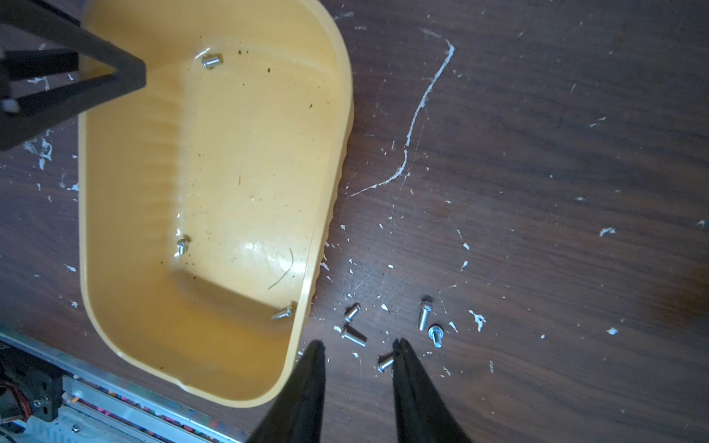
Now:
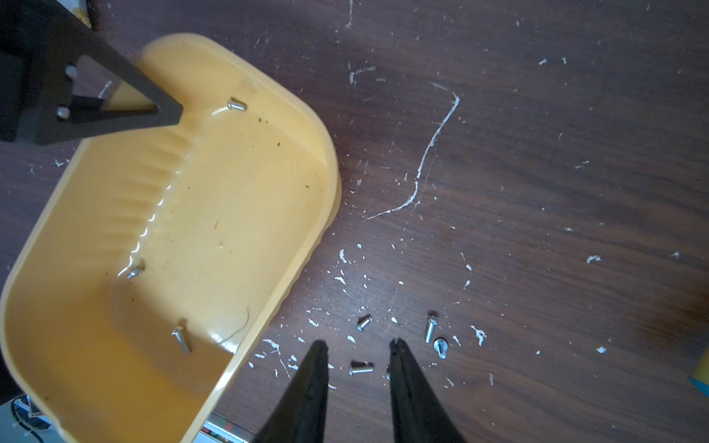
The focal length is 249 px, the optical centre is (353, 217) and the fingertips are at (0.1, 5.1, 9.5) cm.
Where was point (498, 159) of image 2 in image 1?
[500, 119]
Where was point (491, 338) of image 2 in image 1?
[491, 323]
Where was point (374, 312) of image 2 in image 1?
[362, 299]
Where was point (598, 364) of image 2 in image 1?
[608, 347]
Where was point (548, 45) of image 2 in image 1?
out of view
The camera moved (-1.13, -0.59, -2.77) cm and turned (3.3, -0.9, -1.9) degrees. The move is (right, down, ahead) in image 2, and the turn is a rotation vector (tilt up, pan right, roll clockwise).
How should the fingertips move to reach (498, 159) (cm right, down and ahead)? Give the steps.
Same point in image 1: (500, 119)
Lens distortion: small, but non-square pixels can throw off triangulation
Estimated depth ≈ 20.2 cm
Right of the camera ≈ 11.7 cm
Down from the camera ≈ -4.4 cm
From the fingertips = (right, down, depth) − fingertips = (11.7, -4.4, 20.2) − (0.1, 5.1, 9.5) = (11.6, -9.5, 10.7) cm
Between the fingers? no
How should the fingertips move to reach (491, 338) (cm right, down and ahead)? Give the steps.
Same point in image 1: (491, 323)
Lens distortion: small
With the camera's turn undone = (491, 323) rotated by (-3.3, 0.9, 1.9) degrees = (496, 346)
Shift in y = 346 − 338 = 8 px, too small to triangulate
Estimated depth ≈ 22.0 cm
Right of the camera ≈ 12.2 cm
Down from the camera ≈ 10.0 cm
From the fingertips = (right, down, depth) − fingertips = (12.2, 10.0, 22.0) − (0.1, 5.1, 9.5) = (12.1, 4.9, 12.5) cm
Between the fingers? no
